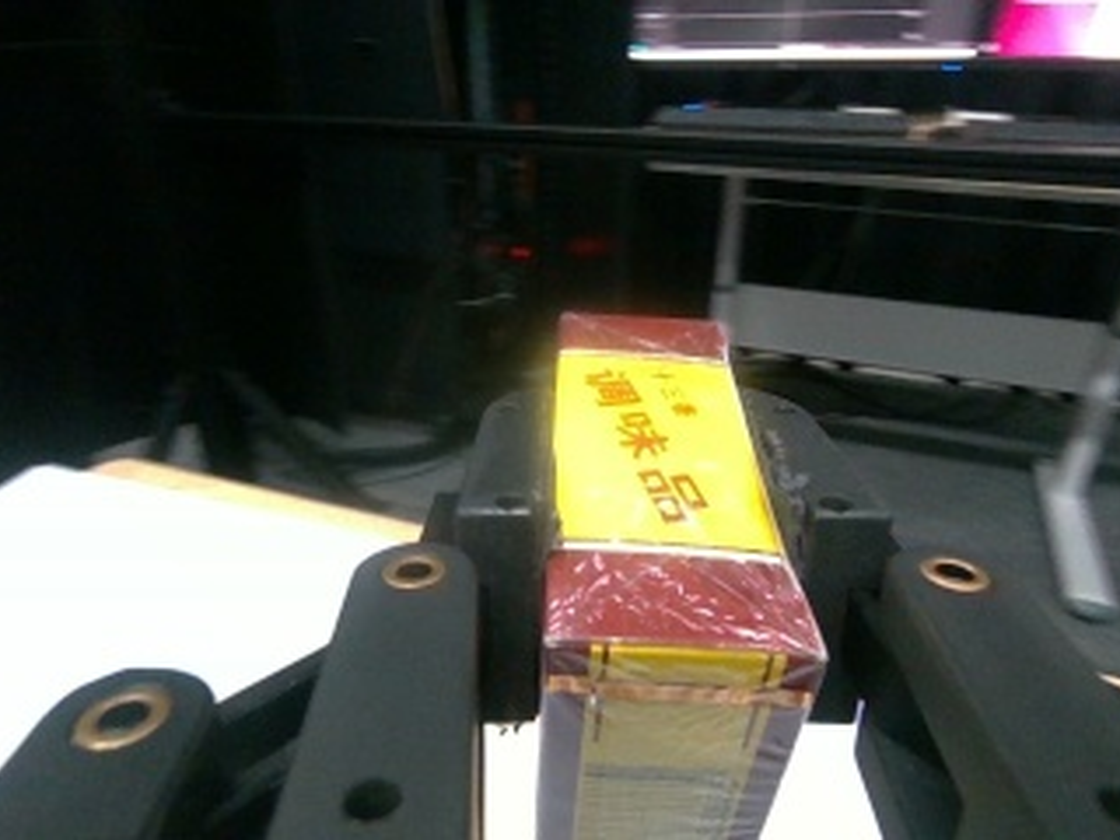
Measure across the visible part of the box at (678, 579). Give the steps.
Real size ~ 2.3 cm
Edges: (548, 576), (796, 582)
Size in pixels = sqrt((796 - 548)**2 + (582 - 576)**2) = 248 px
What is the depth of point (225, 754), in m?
0.06
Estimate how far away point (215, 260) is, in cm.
144.9
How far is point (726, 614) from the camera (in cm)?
6.7
